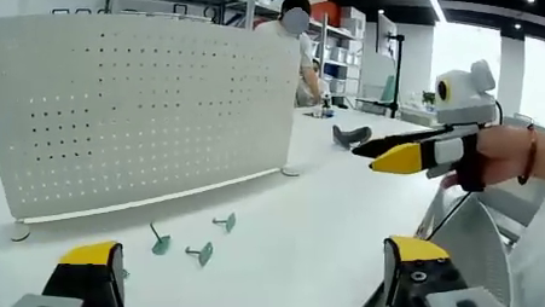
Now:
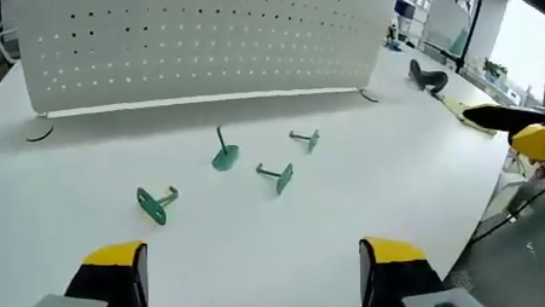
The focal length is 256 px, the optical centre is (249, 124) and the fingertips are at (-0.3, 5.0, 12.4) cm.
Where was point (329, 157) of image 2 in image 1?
[249, 233]
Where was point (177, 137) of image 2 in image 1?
[125, 233]
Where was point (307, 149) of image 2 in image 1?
[226, 230]
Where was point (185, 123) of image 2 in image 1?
[129, 223]
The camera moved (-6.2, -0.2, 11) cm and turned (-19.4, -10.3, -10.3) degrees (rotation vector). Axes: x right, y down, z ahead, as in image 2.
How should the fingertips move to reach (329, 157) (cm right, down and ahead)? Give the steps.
In image 1: (249, 233)
Lens distortion: too large to triangulate
Estimated depth ≈ 35.9 cm
Right of the camera ≈ 11.6 cm
Down from the camera ≈ 4.9 cm
From the fingertips = (right, down, depth) - fingertips = (11.6, 4.9, 35.9) - (-0.3, 5.0, 12.4) = (11.9, -0.1, 23.5) cm
Between the fingers? no
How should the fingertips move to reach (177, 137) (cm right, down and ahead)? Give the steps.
In image 1: (125, 233)
Lens distortion: too large to triangulate
Estimated depth ≈ 33.7 cm
Right of the camera ≈ -9.9 cm
Down from the camera ≈ 1.7 cm
From the fingertips = (right, down, depth) - fingertips = (-9.9, 1.7, 33.7) - (-0.3, 5.0, 12.4) = (-9.6, -3.3, 21.3) cm
Between the fingers? no
